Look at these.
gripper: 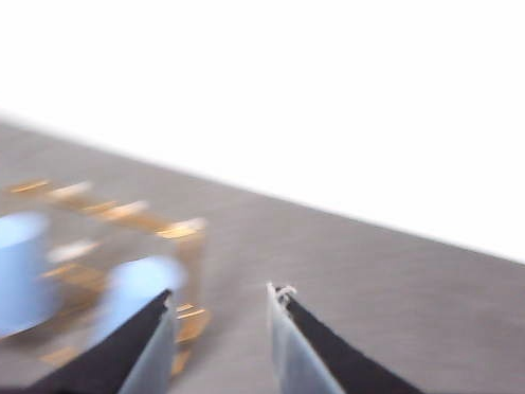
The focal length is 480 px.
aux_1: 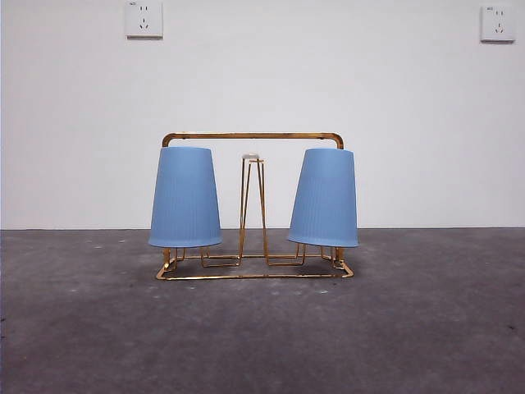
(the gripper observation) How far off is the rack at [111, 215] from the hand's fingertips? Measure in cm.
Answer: 40.0
